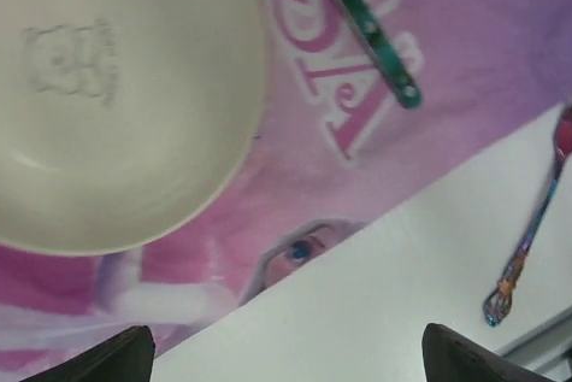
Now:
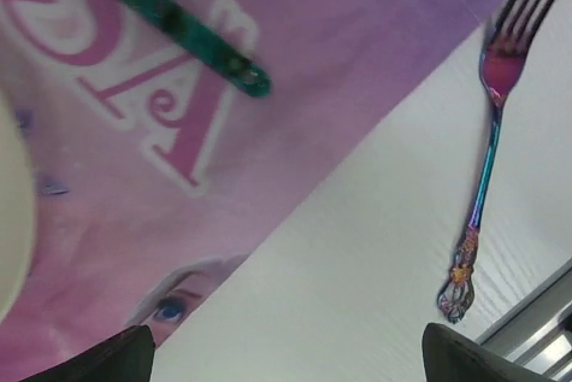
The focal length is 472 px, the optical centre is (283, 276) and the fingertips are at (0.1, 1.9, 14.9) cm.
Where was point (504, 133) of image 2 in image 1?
[561, 184]
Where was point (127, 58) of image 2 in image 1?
[333, 55]
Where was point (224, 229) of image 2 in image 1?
[358, 198]
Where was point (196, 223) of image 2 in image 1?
[340, 188]
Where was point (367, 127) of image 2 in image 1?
[474, 151]
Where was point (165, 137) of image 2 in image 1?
[339, 118]
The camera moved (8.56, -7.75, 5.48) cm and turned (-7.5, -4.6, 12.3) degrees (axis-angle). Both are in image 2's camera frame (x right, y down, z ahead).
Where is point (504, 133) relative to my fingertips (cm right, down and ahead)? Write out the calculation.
Same point in image 1: (561, 184)
Lens distortion: small
Without the rotation = (561, 184) rotated by (7.5, 4.6, -12.3) degrees = (593, 43)
Parallax in y = 43 − 133 = -90 px
Pixels from centre = 43 − 276 = -233 px
Depth = (focal length × move down − pixels from centre × move ahead) / parallax = (472 × (-7.75) − (-233) × 5.48) / (-90) = (-3658 − (-1276.84)) / (-90) = -2381.16 / (-90) = 26.5 cm
Right of the camera ≈ 12.5 cm
Down from the camera ≈ -8.1 cm
From the fingertips = (right, down, depth) − fingertips = (12.5, -8.1, 26.5) − (0.1, 1.9, 14.9) = (12.4, -10.0, 11.6) cm
Would the fingertips close on that exact spot? no
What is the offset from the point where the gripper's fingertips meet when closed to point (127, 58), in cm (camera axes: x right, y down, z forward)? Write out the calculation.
Same point in image 1: (333, 55)
Lens distortion: small
Without the rotation = (333, 55) rotated by (7.5, 4.6, -12.3) degrees = (317, -38)
Parallax in x = 317 − 127 = 190 px
Pixels from centre = 317 − 283 = 34 px
Depth = (focal length × move right − pixels from centre × move ahead) / parallax = (472 × 8.56 − 34 × 5.48) / 190 = (4040.32 − 186.32) / 190 = 3854 / 190 = 20.3 cm
Right of the camera ≈ -6.8 cm
Down from the camera ≈ -9.5 cm
From the fingertips = (right, down, depth) − fingertips = (-6.8, -9.5, 20.3) − (0.1, 1.9, 14.9) = (-6.9, -11.4, 5.4) cm
Would the fingertips close on that exact spot? no
